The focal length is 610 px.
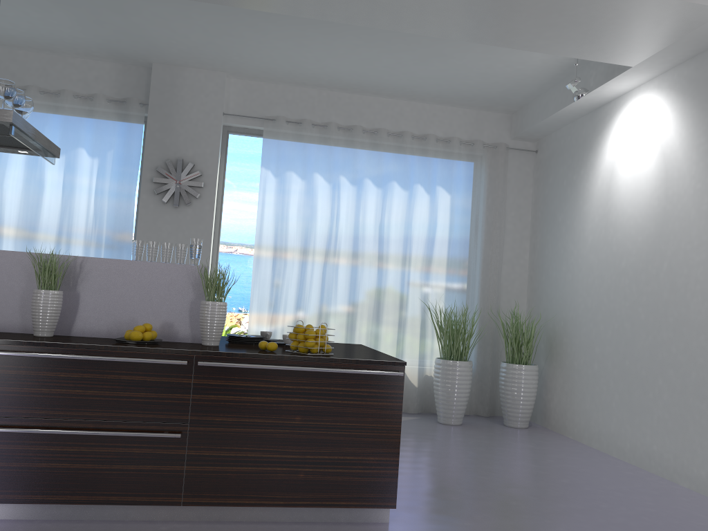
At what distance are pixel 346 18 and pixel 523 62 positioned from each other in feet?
6.82

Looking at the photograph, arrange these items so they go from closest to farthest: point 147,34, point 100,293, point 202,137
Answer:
point 100,293 → point 147,34 → point 202,137

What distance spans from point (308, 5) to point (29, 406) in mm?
3099

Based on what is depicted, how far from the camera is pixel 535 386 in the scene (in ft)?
20.6

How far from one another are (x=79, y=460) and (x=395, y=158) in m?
4.83

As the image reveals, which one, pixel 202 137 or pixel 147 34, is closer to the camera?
pixel 147 34

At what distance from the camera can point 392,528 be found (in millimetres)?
3162

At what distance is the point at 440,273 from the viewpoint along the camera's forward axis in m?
6.87

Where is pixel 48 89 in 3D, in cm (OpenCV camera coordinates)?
(-313, -180, 628)

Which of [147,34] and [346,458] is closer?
[346,458]

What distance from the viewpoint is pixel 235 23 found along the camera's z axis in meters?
5.33

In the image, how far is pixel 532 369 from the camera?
627 centimetres

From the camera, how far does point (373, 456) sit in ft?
10.5

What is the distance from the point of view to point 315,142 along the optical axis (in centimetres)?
673

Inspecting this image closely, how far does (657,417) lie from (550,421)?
1698 millimetres

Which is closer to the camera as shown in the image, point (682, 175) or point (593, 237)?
point (682, 175)

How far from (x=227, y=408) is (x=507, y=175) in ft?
16.6

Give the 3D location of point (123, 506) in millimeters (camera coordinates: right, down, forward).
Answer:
(-1136, 1187, 3020)

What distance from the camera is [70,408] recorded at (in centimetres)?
295

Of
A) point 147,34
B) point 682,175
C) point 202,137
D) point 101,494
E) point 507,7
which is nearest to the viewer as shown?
point 101,494

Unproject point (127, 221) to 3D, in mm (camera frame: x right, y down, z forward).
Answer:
(-2328, -451, 6303)

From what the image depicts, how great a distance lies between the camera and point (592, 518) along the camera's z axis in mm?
3561

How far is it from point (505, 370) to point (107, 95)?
16.5 ft
